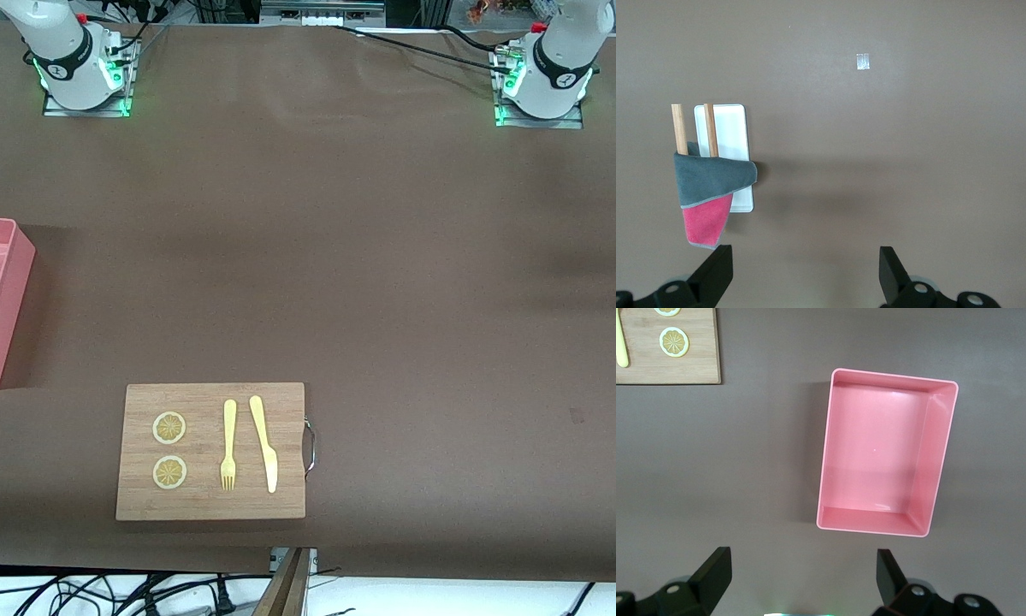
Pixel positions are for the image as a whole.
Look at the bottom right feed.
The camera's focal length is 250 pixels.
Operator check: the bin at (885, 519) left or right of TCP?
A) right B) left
A
